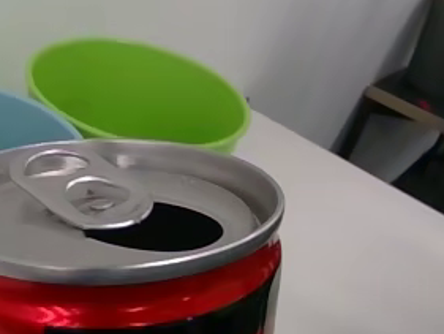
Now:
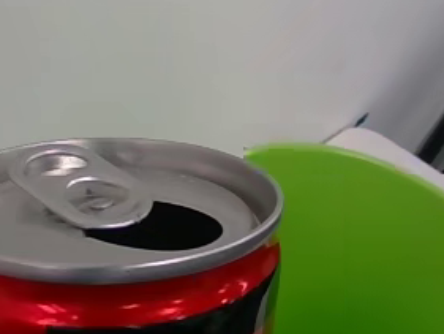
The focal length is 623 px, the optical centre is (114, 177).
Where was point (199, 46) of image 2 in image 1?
[68, 1]
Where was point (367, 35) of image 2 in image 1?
[221, 22]
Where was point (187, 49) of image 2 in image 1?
[59, 1]
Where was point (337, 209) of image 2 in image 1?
[146, 83]
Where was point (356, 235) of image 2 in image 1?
[160, 100]
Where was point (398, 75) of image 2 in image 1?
[270, 67]
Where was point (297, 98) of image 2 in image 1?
hidden
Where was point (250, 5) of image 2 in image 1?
out of view
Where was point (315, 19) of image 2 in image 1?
out of view
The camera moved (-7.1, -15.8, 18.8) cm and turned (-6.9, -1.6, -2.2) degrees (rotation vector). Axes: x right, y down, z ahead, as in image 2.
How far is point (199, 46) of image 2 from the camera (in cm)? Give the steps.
Match in image 1: (68, 1)
Lens distortion: small
With the camera's turn undone = (68, 1) rotated by (6.9, 1.6, 2.2) degrees = (92, -84)
Parallax in y = -84 − 46 = -130 px
Pixels from centre = -84 − 177 = -261 px
Depth = (focal length × move down − pixels from centre × move ahead) / parallax = (623 × (-15.8) − (-261) × 18.8) / (-130) = (-9843.4 − (-4906.8)) / (-130) = -4936.6 / (-130) = 38.0 cm
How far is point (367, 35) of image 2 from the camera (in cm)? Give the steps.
Match in image 1: (221, 22)
Lens distortion: small
With the camera's turn undone = (221, 22) rotated by (6.9, 1.6, 2.2) degrees = (251, -57)
Parallax in x = 251 − 367 = -116 px
Pixels from centre = 251 − 114 = 137 px
Depth = (focal length × move right − pixels from centre × move ahead) / parallax = (623 × (-7.1) − 137 × 18.8) / (-116) = (-4423.3 − 2575.6) / (-116) = -6998.9 / (-116) = 60.3 cm
